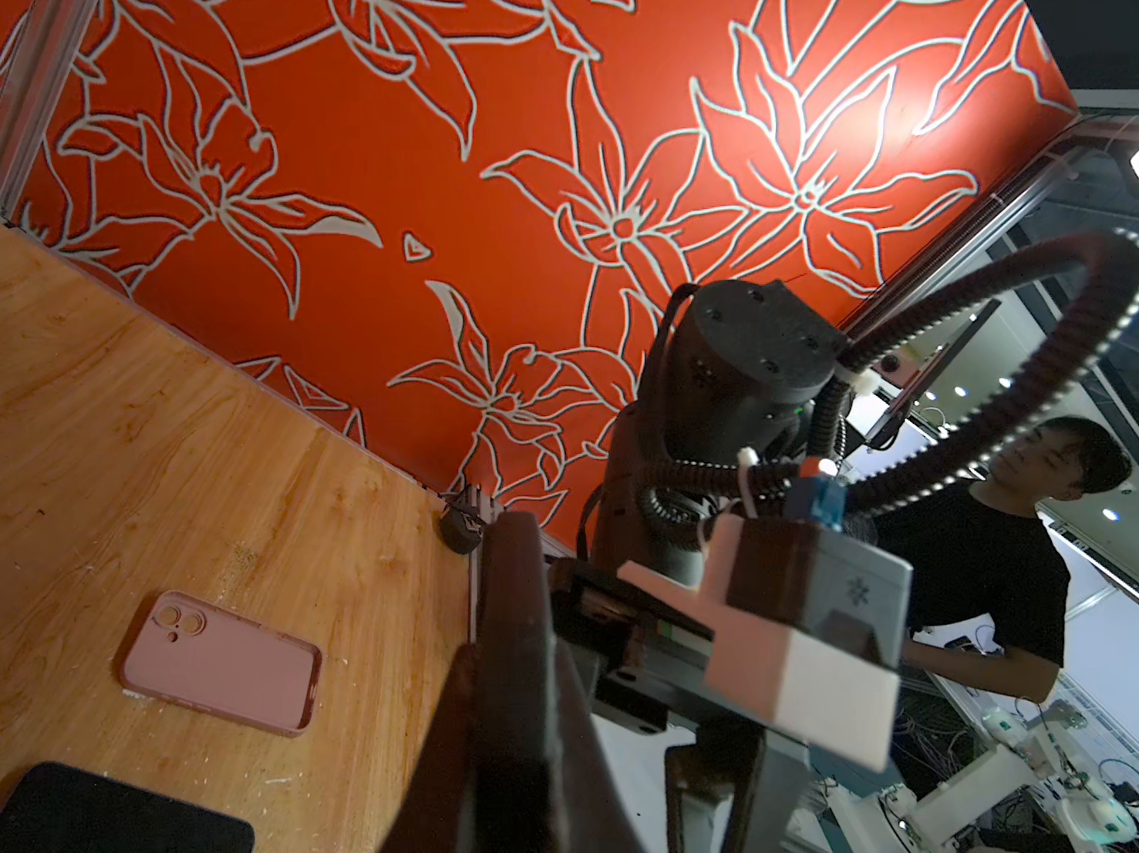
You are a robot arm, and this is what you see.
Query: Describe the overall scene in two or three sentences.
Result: The view is tilted, with a wood-look work surface on the left holding a pink phone case and part of a flat black item. Behind it is a red panel with white outlined flowers, and dark robot hardware with a looping corrugated cable fills the middle and right. A person in a black T-shirt is in the background on the right, with pale robot arms lower down.
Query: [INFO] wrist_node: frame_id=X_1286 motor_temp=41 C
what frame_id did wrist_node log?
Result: X_1286
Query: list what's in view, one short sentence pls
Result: A pink phone case, a flat black object, a wood-look surface, a red floral panel, robot arm parts with a corrugated cable, and a person in a black shirt.
Query: So how long's the dusty-pink soft phone case at pixel <220, 668>? (Unit: centimetres) Use a full sentence.
Result: In real life, the dusty-pink soft phone case at pixel <220, 668> is about 15.2 cm long.
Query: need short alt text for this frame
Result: Robot workspace with wood-grain table and floral backdrop
